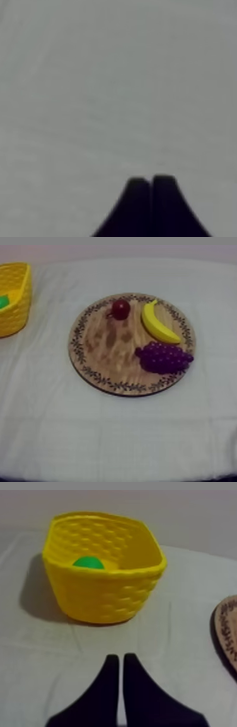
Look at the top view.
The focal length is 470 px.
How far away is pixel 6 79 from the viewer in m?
0.337

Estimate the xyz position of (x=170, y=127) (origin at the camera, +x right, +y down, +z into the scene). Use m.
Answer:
(0.038, 0.007, 0.335)

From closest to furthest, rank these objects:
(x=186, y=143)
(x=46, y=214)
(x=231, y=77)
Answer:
(x=46, y=214) → (x=186, y=143) → (x=231, y=77)

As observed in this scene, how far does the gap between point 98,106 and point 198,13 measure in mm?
153

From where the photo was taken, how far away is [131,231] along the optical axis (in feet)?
0.276

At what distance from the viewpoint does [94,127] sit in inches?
12.76

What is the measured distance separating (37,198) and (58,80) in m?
0.100

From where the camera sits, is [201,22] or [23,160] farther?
[201,22]

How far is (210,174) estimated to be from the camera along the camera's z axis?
31.8 cm

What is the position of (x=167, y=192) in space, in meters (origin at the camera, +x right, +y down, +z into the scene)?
(0.010, 0.016, 0.100)

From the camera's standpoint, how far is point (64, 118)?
1.062 ft

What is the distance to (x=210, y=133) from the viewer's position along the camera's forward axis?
33.9 cm

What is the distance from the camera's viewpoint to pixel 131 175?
30.5cm

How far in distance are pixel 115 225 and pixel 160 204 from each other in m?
0.013

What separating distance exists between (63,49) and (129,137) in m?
0.094

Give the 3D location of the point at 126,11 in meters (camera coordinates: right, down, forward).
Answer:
(0.007, -0.095, 0.406)

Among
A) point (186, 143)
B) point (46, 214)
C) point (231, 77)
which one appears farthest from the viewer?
point (231, 77)

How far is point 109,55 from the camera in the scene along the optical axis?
1.213ft

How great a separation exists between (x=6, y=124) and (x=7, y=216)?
6.9 centimetres

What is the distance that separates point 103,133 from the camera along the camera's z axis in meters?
0.323

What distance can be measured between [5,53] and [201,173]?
174mm
